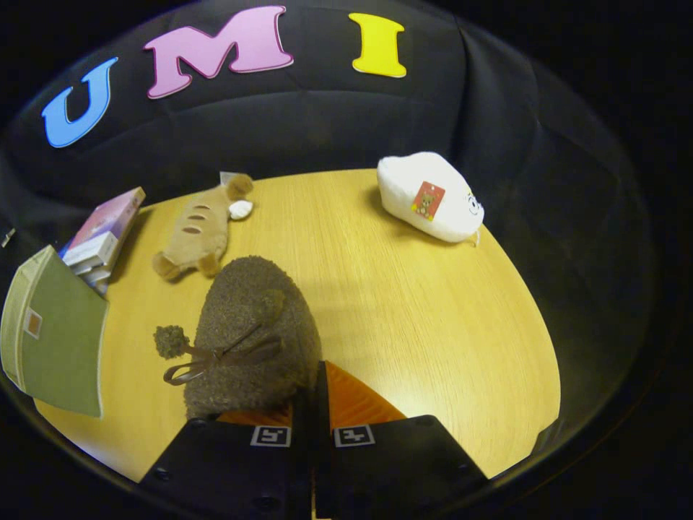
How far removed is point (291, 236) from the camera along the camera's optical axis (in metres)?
0.385

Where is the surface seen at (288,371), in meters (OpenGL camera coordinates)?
(-0.028, -0.065, -0.106)

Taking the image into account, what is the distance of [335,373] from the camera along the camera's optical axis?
0.125 metres

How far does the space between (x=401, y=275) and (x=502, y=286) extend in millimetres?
182

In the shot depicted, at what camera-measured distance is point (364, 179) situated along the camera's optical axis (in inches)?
20.78

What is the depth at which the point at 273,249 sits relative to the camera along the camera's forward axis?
1.192 ft

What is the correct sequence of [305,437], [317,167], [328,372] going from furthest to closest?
[317,167] > [328,372] > [305,437]

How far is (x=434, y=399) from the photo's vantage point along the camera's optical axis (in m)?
0.215

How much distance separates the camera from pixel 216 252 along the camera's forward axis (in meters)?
0.323

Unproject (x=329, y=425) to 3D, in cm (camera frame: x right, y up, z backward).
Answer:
(-0.4, -7.5, -7.2)

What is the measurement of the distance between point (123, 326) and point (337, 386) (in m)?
0.378

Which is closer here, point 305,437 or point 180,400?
point 305,437

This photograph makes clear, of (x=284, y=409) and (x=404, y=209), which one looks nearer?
(x=284, y=409)

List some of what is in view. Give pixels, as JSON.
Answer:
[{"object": "green storage box", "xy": [58, 343]}]

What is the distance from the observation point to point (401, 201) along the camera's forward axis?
1.142ft

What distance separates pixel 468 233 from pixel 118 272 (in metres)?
0.654

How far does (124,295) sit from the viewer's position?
0.278m

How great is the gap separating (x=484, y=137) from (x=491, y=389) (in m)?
0.753
